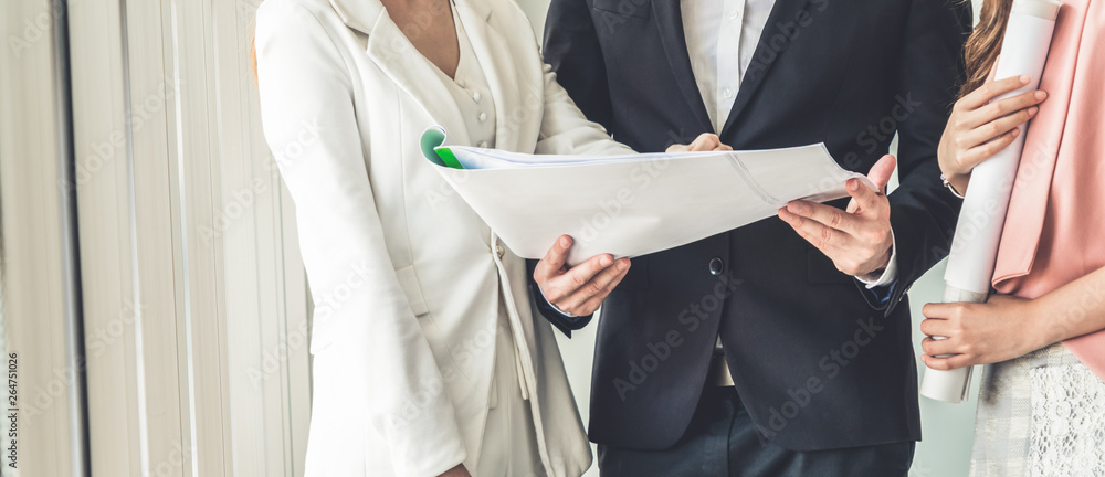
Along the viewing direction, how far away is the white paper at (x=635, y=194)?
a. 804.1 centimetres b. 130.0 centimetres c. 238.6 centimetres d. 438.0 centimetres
b.
